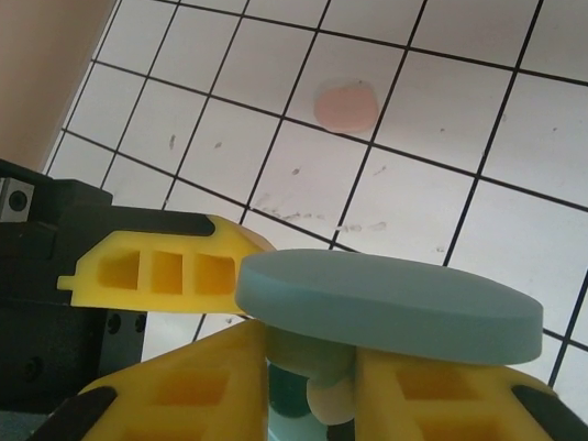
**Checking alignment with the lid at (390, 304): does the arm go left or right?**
Right, I think.

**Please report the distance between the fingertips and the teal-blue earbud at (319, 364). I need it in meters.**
Something like 0.009 meters.

